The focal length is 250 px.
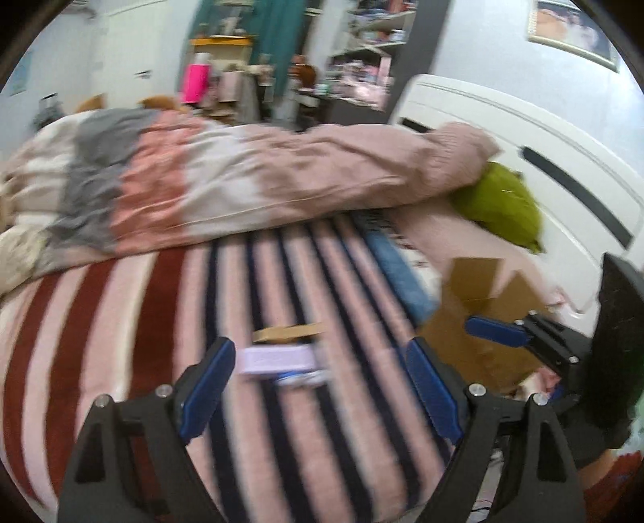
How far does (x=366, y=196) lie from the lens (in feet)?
1.746

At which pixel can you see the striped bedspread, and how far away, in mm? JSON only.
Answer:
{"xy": [160, 322], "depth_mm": 300}

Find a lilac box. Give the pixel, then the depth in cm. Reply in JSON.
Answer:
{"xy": [278, 359], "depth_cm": 28.8}

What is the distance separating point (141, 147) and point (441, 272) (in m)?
0.757

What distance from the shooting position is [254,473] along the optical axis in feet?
0.636

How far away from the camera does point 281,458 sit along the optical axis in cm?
21.6

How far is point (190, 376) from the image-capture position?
0.077 metres

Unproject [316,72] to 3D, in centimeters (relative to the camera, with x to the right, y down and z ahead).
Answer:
(-3.6, -180.0, 168.6)

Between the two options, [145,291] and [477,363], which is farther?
[145,291]

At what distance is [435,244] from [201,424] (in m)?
0.604

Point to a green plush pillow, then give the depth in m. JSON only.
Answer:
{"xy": [502, 205], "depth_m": 0.556}

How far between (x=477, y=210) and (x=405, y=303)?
1.418ft

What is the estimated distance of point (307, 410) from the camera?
270 mm

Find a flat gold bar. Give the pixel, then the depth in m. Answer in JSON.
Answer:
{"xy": [288, 332], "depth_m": 0.334}

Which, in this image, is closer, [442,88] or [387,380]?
[387,380]

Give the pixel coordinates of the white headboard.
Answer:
(543, 160)

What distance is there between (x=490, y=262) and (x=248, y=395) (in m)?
0.387

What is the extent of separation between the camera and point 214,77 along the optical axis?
66.27 inches

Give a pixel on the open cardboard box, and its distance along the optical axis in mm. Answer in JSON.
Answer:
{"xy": [478, 309], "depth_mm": 354}

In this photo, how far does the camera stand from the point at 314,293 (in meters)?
0.423

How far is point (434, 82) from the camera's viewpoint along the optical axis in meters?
0.938

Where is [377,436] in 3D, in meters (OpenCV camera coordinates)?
(0.071, 0.206, 0.255)

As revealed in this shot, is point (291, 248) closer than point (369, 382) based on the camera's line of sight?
No
